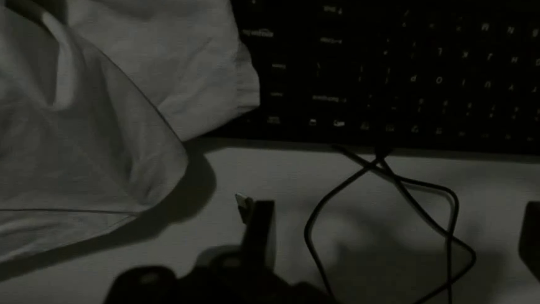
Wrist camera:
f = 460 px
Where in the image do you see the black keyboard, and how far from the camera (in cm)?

<467, 66>, 31.1 cm

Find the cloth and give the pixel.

<51, 134>

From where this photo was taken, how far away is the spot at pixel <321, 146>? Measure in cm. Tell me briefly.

Its depth is about 35.6 cm.

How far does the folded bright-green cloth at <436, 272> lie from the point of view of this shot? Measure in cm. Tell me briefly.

I don't see the folded bright-green cloth anywhere in the frame.

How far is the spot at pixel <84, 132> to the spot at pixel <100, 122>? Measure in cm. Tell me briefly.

About 1.0 cm.

